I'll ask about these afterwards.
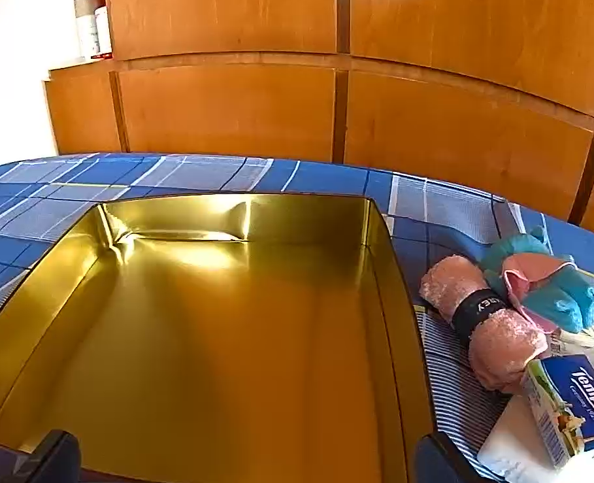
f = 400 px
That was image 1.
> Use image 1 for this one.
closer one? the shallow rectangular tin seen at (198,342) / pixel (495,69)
the shallow rectangular tin seen at (198,342)
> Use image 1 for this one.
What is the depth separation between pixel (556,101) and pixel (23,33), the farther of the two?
around 66.4 centimeters
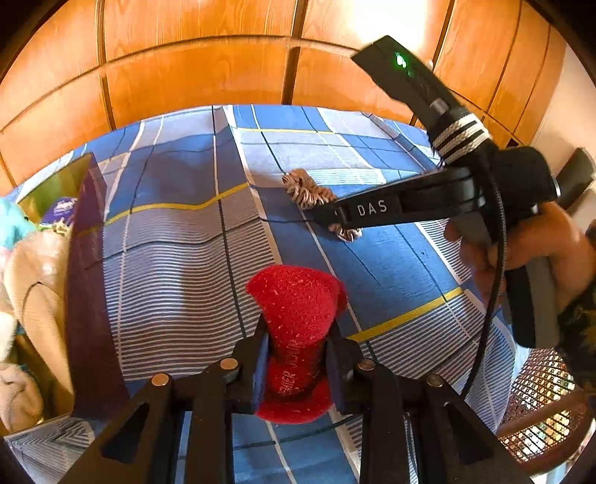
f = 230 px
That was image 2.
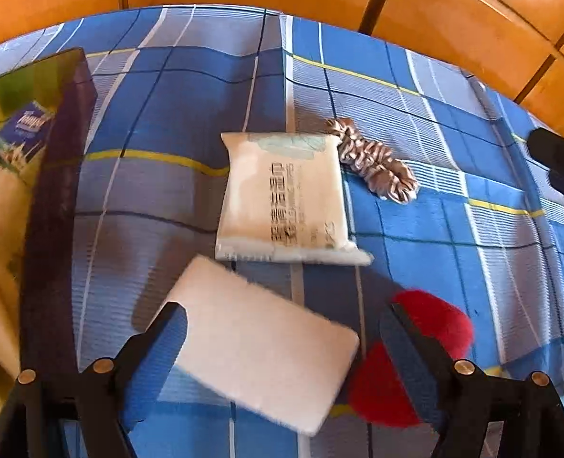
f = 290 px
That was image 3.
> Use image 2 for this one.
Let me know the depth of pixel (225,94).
around 35.0 centimeters
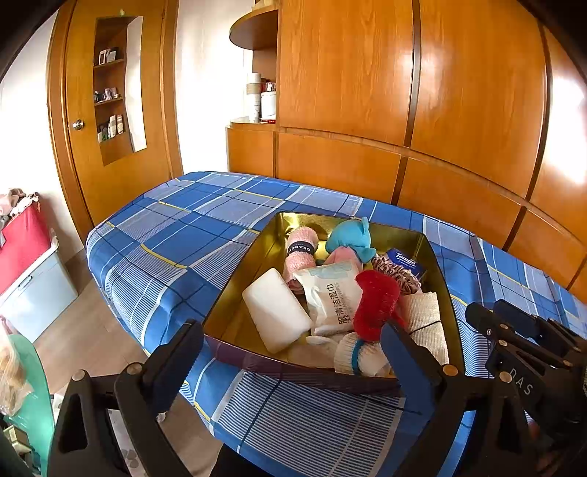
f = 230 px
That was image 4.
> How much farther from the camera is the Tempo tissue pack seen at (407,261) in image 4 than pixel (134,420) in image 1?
10.7 centimeters
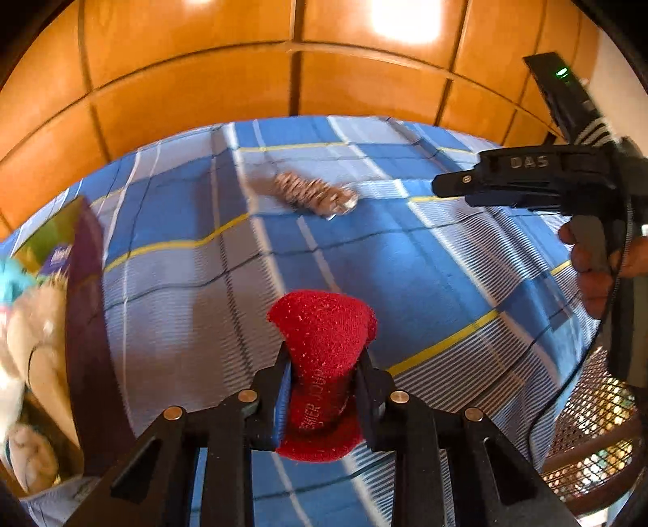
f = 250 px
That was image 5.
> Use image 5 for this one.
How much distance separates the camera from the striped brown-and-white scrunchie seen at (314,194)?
around 22.1 centimeters
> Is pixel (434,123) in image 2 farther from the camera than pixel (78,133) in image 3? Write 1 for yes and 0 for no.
0
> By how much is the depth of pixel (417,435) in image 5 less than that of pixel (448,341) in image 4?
14.3 centimeters
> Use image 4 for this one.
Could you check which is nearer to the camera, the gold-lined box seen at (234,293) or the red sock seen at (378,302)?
the red sock
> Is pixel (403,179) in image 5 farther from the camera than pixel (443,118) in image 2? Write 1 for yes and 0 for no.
1
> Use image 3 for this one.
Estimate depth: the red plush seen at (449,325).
around 14.0 centimeters
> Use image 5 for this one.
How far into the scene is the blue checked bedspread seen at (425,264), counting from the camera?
around 20.4 centimeters
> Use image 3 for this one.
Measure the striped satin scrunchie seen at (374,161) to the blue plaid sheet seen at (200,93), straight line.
around 15.6 centimeters
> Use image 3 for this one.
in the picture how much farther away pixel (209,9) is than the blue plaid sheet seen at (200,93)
around 6.9 centimeters
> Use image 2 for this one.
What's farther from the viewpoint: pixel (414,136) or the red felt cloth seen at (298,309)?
pixel (414,136)
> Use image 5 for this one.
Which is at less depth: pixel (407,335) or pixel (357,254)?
pixel (407,335)
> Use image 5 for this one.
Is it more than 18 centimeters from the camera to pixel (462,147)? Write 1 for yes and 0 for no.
1
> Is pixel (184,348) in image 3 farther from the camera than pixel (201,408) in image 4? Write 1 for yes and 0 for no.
0
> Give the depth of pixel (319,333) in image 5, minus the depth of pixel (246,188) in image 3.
-6.8 centimeters
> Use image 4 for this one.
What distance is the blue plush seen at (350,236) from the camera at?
around 31.4 centimeters
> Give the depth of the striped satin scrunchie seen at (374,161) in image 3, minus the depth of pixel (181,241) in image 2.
3.9 centimeters
